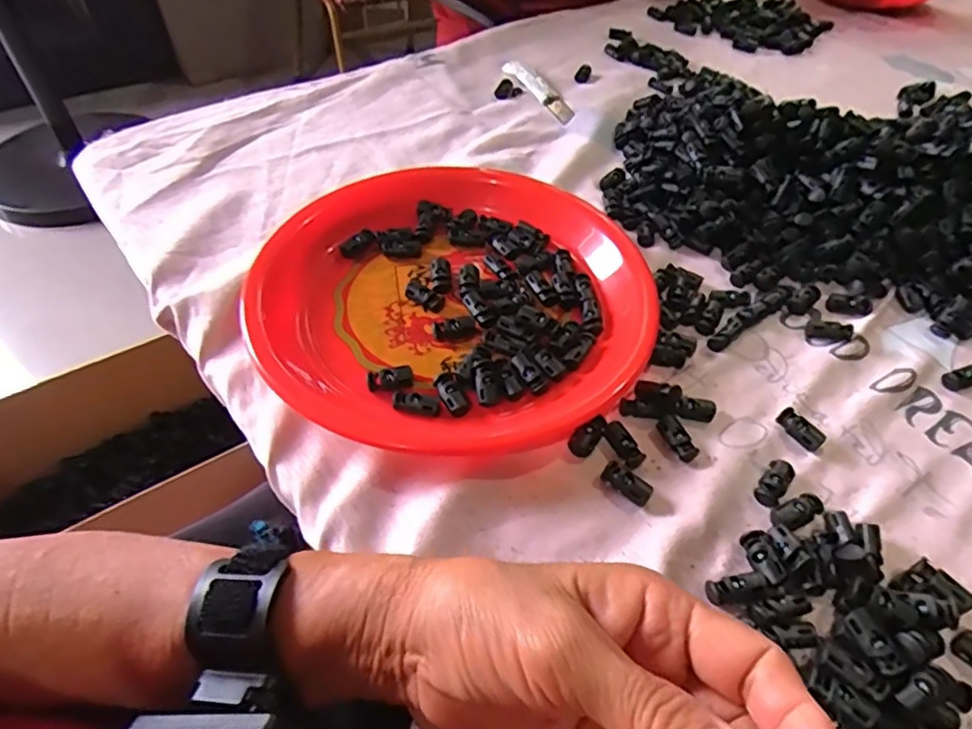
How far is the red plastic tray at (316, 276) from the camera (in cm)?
40.5
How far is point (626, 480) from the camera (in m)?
0.318
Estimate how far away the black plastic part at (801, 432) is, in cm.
34.8
